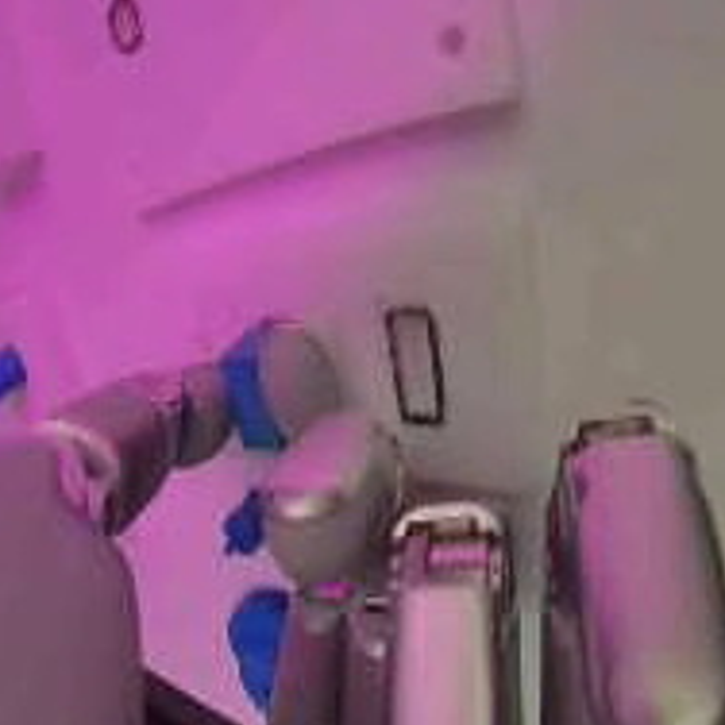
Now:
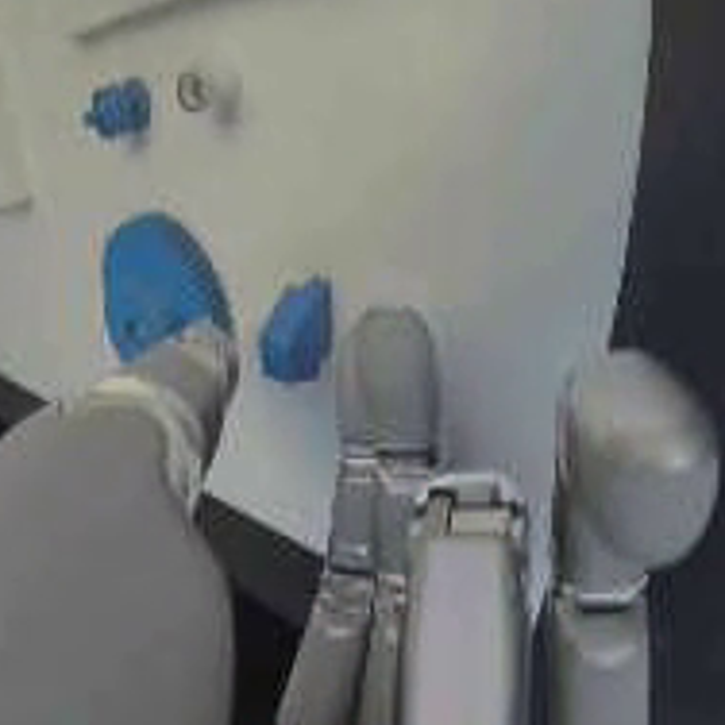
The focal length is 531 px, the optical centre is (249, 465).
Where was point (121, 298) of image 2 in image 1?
[260, 666]
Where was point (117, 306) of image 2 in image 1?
[256, 671]
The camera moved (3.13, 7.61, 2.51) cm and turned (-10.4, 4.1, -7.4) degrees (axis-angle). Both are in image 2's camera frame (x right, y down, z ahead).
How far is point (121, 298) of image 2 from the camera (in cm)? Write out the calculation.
Match in image 1: (260, 666)
Lens distortion: too large to triangulate
Depth ~ 19.2 cm
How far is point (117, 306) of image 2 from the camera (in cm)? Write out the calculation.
Match in image 1: (256, 671)
Lens distortion: too large to triangulate
Depth ~ 19.5 cm
